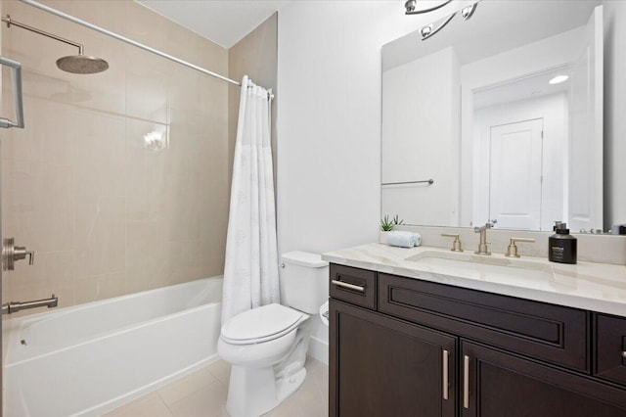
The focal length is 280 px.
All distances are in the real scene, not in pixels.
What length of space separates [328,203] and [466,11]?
4.24 ft

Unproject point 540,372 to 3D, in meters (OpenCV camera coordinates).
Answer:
(0.62, 0.44, 0.75)

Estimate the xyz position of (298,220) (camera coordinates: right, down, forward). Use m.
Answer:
(-0.11, 0.09, 2.15)

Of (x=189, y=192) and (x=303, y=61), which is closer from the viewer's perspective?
(x=303, y=61)

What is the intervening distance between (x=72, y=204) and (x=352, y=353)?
82.2 inches

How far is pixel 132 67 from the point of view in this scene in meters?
2.19

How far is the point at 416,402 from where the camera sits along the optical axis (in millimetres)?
975

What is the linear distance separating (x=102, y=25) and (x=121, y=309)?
6.94 feet

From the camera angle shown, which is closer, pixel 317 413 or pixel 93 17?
pixel 317 413

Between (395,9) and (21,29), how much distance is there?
2311 mm

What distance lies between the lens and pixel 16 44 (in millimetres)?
1711

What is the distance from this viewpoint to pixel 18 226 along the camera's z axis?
171 centimetres

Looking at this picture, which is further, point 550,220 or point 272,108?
point 272,108

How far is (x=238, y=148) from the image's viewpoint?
2016 millimetres

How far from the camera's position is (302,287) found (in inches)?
71.7

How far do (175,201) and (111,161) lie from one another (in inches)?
21.9

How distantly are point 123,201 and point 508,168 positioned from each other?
100 inches

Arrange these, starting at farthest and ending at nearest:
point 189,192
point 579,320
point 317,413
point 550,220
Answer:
point 189,192
point 317,413
point 550,220
point 579,320

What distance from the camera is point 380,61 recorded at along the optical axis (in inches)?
65.7

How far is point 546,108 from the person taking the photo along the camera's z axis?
1200mm

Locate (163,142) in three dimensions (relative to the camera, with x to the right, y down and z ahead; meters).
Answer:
(-1.28, -0.57, 2.38)

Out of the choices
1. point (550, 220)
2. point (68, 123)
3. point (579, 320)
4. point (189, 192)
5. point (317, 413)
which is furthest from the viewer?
point (189, 192)

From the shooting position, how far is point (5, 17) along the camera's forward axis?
5.40 ft
